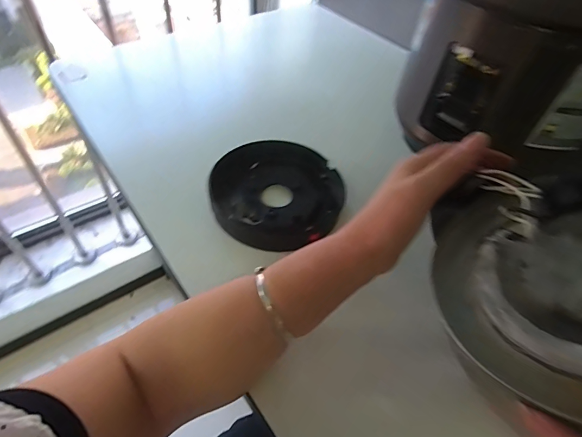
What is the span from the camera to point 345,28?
3.043 ft

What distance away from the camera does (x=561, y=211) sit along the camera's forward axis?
0.192 m

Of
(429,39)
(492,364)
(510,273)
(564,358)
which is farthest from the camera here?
(429,39)

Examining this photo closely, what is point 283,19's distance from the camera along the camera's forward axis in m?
0.908

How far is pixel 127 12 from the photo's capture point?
0.703 m

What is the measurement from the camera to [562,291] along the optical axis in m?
0.204

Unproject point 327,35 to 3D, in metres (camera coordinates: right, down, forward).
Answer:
(0.090, -0.465, 0.935)

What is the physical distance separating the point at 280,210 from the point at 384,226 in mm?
179

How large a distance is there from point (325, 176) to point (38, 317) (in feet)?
3.005

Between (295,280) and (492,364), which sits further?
(295,280)

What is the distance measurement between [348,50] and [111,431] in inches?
38.00

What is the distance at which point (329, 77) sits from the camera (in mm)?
1007

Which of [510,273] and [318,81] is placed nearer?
[510,273]

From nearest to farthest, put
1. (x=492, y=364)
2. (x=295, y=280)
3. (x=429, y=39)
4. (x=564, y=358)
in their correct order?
1. (x=564, y=358)
2. (x=492, y=364)
3. (x=295, y=280)
4. (x=429, y=39)

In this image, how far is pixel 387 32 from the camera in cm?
92.9

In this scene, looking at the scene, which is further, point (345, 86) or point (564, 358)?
point (345, 86)

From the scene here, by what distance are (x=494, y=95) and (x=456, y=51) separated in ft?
0.204

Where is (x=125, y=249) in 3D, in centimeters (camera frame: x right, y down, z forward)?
(-49.5, 9.2, 107.7)

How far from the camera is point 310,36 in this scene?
937mm

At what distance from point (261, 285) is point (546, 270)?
0.600 ft

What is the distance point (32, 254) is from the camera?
1.026 metres

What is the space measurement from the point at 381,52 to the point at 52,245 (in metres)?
1.065

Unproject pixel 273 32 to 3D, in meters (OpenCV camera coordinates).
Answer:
(-0.044, -0.468, 0.922)
